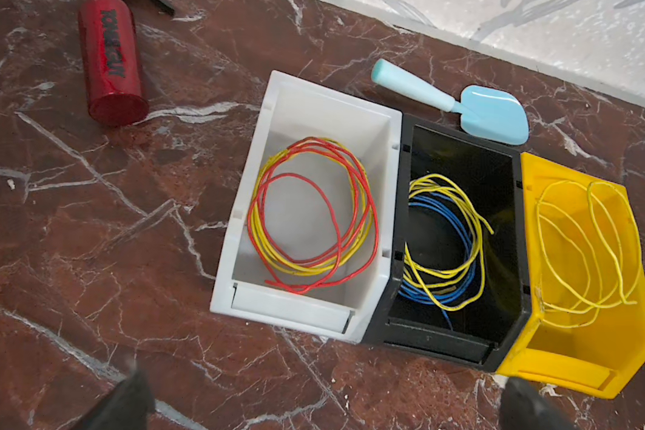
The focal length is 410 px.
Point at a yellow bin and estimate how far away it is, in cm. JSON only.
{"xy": [573, 361], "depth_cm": 35.2}
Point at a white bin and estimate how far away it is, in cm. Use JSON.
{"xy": [302, 108], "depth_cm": 36.0}
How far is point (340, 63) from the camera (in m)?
0.472
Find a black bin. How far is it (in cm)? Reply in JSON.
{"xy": [480, 164], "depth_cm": 39.2}
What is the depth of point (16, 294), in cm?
30.2
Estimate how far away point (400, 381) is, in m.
0.351
